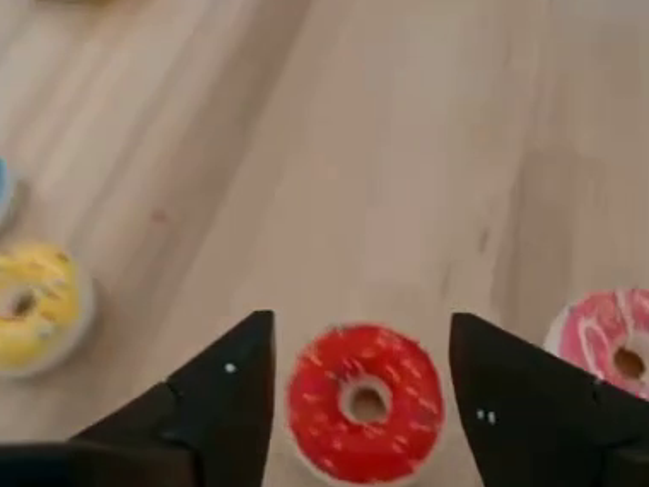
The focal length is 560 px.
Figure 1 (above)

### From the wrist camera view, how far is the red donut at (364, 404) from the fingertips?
5.3 centimetres.

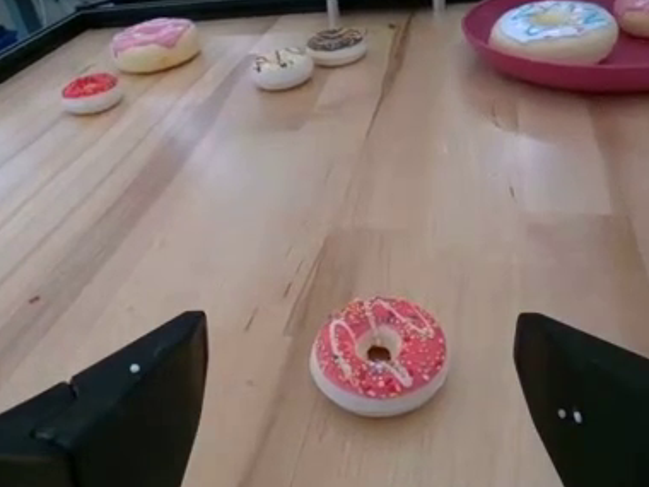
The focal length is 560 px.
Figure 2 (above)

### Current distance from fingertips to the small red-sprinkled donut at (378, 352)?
9.7 centimetres.

